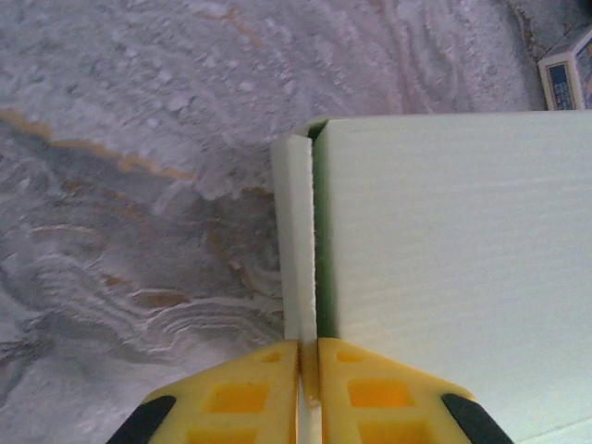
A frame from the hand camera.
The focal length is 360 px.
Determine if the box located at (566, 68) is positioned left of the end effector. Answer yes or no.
No.

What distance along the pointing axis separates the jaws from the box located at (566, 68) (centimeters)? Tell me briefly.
Still 15.3 cm.

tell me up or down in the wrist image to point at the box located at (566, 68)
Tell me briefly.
Up in the wrist-cam view.

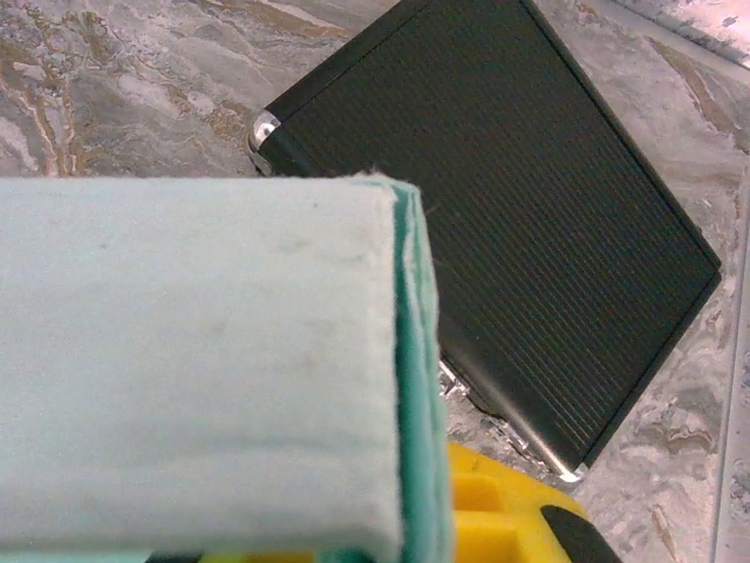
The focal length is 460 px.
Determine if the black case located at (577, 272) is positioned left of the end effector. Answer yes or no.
No.

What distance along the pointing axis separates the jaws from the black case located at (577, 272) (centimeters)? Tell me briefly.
Still 20.0 cm.

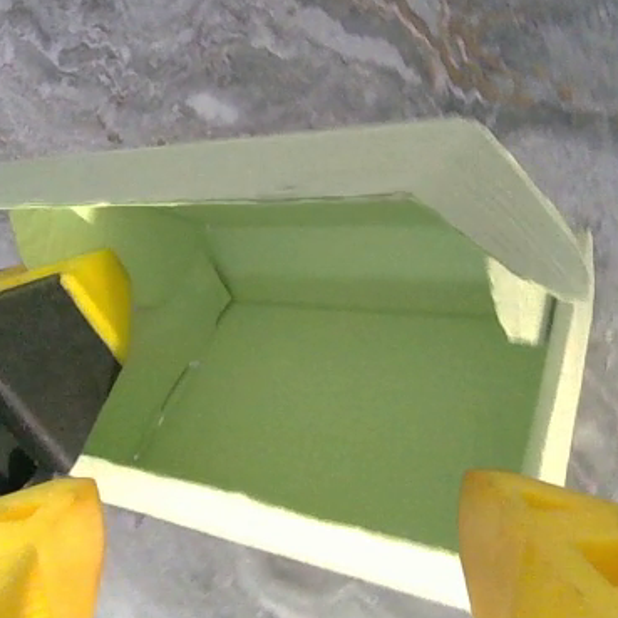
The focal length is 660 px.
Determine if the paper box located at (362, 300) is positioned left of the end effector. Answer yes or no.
No.

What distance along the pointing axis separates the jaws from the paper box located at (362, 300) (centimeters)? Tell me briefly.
Still 14.7 cm.

